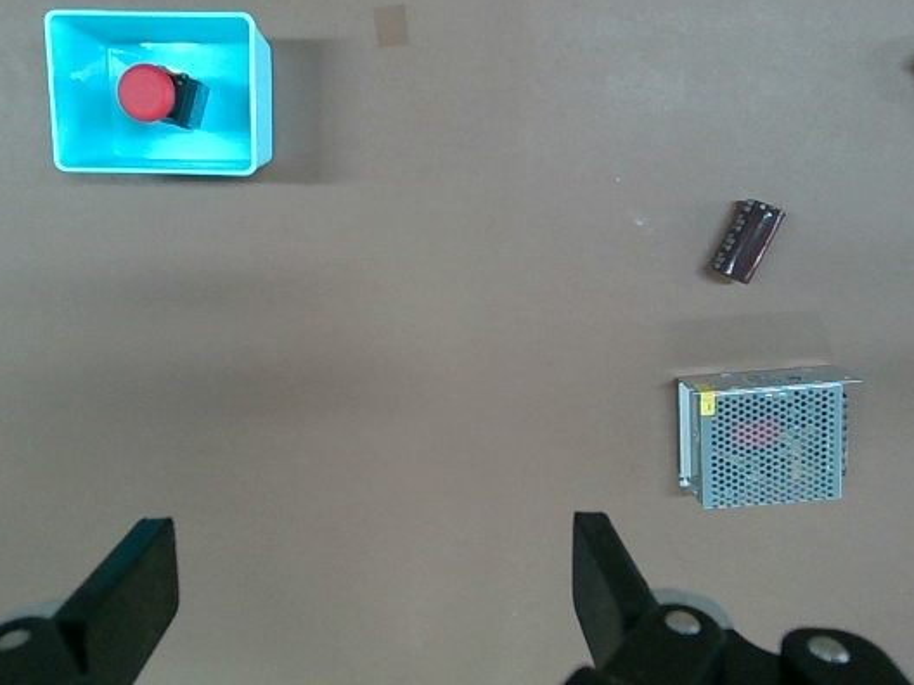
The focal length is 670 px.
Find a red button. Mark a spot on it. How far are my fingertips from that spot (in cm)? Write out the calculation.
Where the fingertips would meet: at (378, 530), depth ≈ 16.4 cm
Red button: at (148, 96), depth ≈ 44.7 cm
Ahead = object depth - fingertip depth = 44.7 - 16.4 = 28.3 cm
Right of the fingertips ≈ -17.2 cm
Down from the fingertips ≈ -18.4 cm
Total distance = √(ahead² + right² + down²) = √(28.3² + (-17.2)² + (-18.4)²) = 37.9 cm
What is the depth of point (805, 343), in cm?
54.1
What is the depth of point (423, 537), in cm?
58.3
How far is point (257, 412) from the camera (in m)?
0.568
